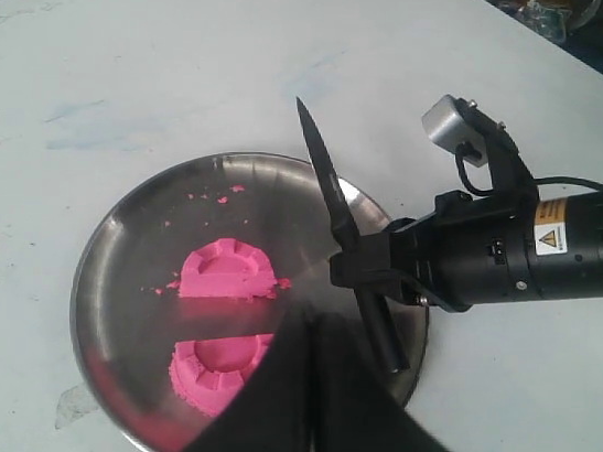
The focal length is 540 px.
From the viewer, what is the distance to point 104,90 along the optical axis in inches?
20.30

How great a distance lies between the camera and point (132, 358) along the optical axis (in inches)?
14.88

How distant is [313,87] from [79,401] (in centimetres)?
36.8

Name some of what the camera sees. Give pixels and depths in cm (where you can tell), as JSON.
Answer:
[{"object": "plate", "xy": [130, 253], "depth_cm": 42.2}, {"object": "knife", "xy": [329, 192]}]

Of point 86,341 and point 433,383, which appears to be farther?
point 433,383

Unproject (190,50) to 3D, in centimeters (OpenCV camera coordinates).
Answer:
(-11.7, -18.6, 56.9)

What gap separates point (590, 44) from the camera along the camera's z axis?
77.74 inches

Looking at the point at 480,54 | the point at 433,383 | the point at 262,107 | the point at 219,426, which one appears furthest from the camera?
the point at 480,54

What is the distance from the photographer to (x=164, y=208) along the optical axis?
44.8 centimetres

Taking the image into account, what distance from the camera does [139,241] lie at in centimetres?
42.8

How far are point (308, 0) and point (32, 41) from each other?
1.023ft

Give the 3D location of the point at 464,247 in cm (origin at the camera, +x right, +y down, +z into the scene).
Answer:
(9.0, 1.2, 30.1)

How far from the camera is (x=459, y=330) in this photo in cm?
43.3

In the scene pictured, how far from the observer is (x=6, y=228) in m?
0.419

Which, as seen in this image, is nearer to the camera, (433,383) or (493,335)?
(433,383)

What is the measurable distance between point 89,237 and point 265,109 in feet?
0.693

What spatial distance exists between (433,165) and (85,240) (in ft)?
1.062

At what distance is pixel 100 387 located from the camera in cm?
35.6
